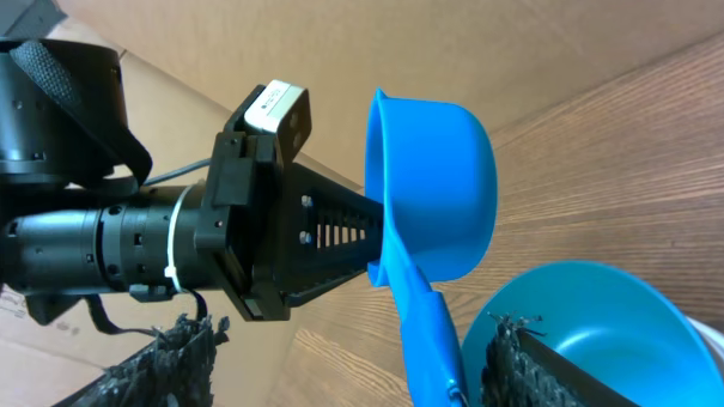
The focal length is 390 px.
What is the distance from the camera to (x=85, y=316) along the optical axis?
2.558 ft

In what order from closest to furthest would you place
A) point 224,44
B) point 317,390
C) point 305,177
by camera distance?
point 305,177 < point 224,44 < point 317,390

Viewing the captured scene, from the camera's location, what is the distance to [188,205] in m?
0.186

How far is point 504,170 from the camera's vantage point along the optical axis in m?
0.517

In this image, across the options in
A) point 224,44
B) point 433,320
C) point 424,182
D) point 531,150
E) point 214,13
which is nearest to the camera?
point 433,320

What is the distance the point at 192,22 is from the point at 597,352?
684mm

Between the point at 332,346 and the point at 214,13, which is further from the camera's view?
the point at 332,346

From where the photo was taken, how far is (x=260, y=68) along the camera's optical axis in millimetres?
664

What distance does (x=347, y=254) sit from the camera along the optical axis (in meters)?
0.193

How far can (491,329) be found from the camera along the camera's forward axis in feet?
0.957

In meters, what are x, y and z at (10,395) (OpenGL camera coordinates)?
(-0.676, -0.369, -0.735)

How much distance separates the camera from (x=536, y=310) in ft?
0.919

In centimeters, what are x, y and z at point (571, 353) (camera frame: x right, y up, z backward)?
(14.9, -10.7, -27.8)

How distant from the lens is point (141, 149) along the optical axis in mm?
198

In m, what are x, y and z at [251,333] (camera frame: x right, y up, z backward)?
(-0.259, -0.305, -0.909)

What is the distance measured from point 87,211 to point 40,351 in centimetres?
81.4

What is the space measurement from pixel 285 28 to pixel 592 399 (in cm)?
57.6

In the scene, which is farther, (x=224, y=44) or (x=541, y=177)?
(x=224, y=44)

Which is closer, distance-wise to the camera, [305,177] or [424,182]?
[424,182]

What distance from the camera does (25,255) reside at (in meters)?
0.175

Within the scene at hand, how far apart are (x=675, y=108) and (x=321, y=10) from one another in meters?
0.393

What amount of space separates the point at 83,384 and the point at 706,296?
0.993 metres

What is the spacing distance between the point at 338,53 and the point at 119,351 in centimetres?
74.5
